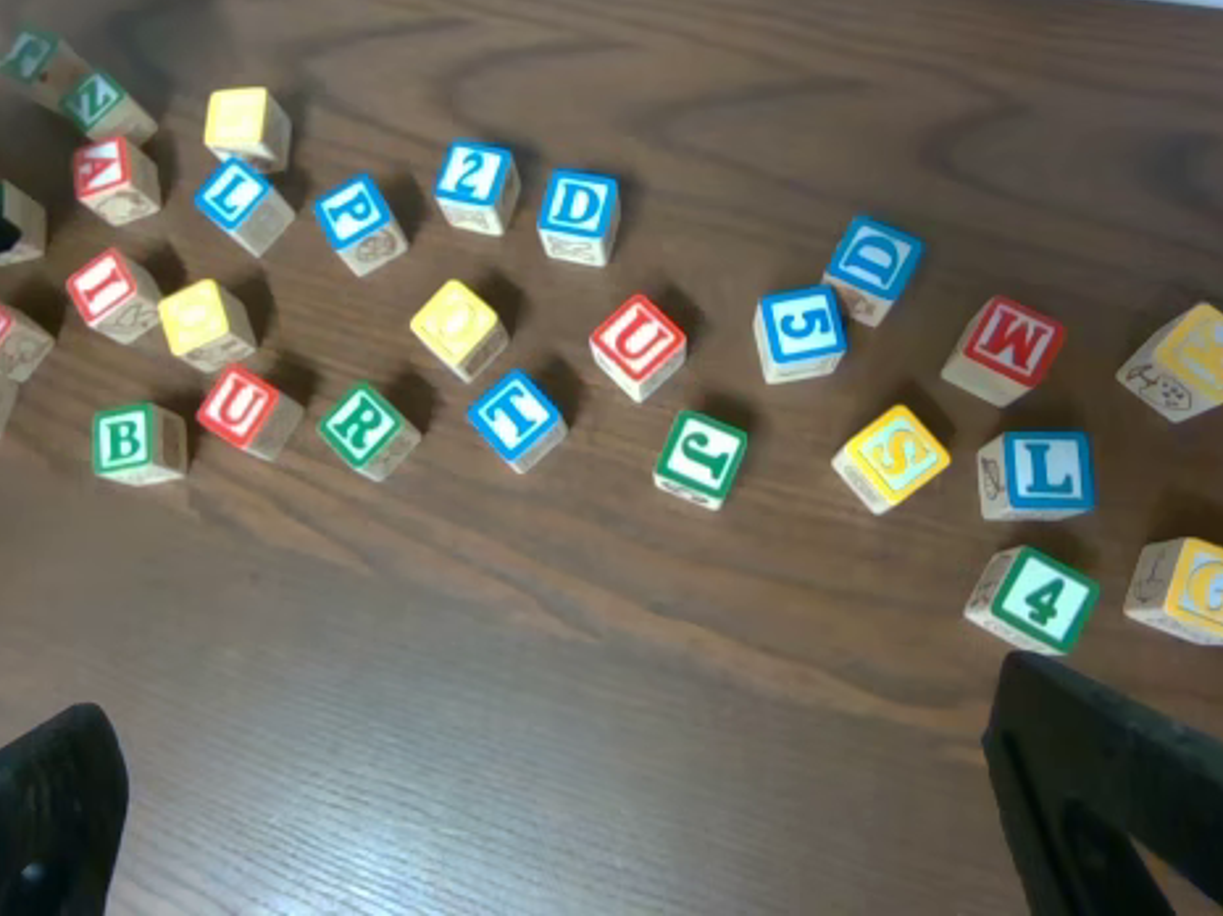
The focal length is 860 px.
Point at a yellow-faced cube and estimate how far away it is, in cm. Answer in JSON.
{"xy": [895, 456], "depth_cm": 33.2}
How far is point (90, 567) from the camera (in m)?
0.41
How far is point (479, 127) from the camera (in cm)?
43.0
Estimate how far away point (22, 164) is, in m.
0.47
